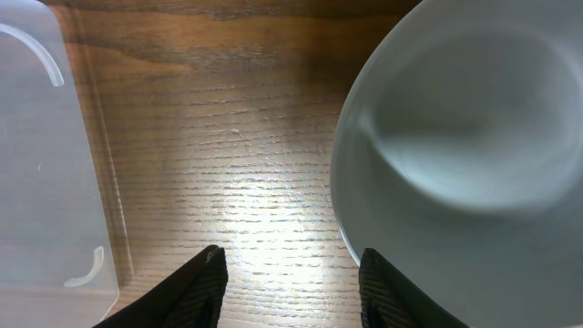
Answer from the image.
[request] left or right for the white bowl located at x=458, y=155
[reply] right
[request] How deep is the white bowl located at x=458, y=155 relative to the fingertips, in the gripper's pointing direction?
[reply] 4.9 cm
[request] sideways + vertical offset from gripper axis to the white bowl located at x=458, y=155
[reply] right: 7.5 cm / up: 2.0 cm
